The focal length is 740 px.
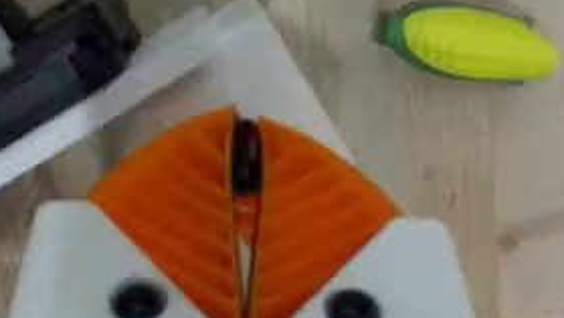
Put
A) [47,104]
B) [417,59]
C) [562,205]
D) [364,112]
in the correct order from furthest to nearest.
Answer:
[562,205] → [364,112] → [417,59] → [47,104]

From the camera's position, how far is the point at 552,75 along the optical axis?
1.322 ft

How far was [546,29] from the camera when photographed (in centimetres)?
39.4

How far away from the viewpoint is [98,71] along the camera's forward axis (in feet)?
0.583

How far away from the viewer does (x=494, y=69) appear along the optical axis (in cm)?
36.7

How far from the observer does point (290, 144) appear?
0.169 m

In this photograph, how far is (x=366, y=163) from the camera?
403 millimetres

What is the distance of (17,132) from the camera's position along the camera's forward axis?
179mm

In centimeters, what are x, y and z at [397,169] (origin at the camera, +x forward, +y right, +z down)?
(40.7, 6.1, 0.5)

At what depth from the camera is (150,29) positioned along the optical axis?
0.364 meters

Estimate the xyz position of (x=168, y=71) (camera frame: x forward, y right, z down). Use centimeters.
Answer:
(18.0, -2.8, -2.1)

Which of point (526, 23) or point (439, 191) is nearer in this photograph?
point (526, 23)

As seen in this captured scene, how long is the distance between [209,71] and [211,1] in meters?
0.184

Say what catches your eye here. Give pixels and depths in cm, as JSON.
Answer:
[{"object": "white holder", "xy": [199, 61], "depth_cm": 18.3}, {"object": "vegetable", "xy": [474, 45], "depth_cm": 35.9}]

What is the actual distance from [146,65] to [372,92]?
227mm

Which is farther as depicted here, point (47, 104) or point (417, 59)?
point (417, 59)

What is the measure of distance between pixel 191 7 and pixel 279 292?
0.839ft
